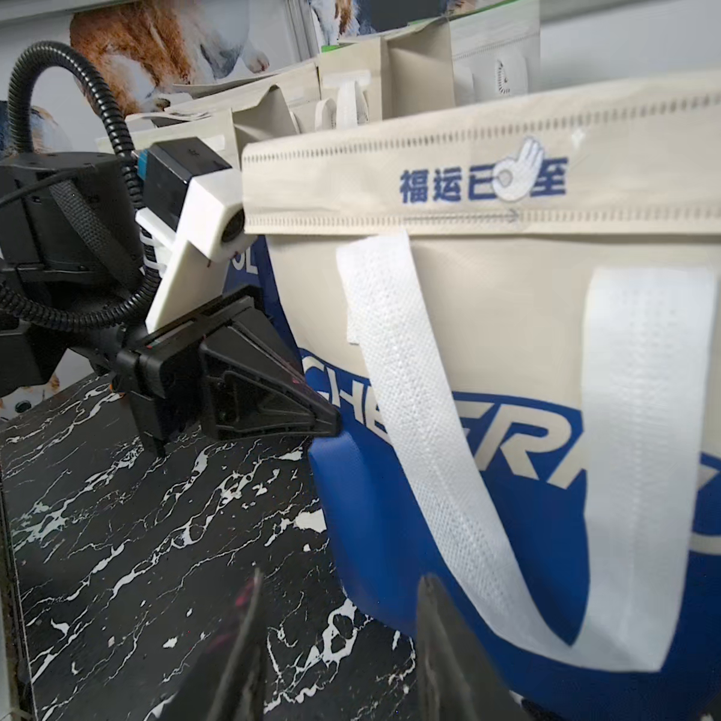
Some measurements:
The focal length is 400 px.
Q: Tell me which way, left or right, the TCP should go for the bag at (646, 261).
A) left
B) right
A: B
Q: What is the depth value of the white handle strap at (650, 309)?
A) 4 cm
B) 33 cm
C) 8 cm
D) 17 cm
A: C
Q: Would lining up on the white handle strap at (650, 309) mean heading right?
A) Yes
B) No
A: A
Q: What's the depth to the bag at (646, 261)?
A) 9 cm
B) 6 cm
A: A
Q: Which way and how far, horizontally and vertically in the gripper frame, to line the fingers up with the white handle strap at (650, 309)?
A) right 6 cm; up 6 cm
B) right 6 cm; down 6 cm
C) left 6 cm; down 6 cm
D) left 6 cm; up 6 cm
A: A
